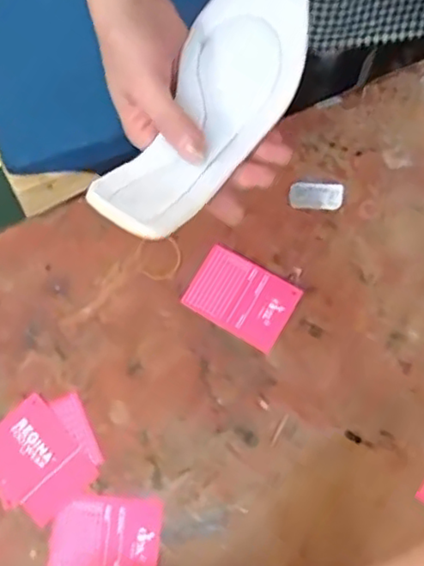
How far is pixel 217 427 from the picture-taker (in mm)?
465

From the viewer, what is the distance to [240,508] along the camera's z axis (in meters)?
0.46

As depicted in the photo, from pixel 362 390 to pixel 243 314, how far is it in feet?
0.32

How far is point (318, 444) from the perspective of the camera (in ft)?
1.51

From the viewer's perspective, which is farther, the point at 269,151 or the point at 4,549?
the point at 4,549

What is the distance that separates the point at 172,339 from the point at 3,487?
0.508 ft

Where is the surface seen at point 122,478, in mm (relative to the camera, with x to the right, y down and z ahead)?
(-62, 135, 456)

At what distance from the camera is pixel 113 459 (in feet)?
1.51

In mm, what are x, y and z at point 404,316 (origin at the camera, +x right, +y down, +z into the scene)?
(140, 24, 483)

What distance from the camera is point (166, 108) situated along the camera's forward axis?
0.38 m

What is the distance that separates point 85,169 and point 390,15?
376mm

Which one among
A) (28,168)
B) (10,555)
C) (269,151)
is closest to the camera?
(269,151)

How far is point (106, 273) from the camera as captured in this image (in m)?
0.49

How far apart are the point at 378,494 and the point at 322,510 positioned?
0.04 metres

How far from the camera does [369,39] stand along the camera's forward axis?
731 millimetres

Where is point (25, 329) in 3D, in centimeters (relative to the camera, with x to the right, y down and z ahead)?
(-13.9, 3.4, 48.0)

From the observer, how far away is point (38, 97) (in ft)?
2.38

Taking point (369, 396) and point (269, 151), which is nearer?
point (269, 151)

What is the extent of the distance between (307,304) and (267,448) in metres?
0.11

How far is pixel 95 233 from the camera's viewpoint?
0.49 m

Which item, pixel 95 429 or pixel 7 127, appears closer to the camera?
pixel 95 429

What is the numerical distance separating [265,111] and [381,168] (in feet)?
0.47

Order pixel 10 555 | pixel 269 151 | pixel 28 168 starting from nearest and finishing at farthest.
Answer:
pixel 269 151 < pixel 10 555 < pixel 28 168
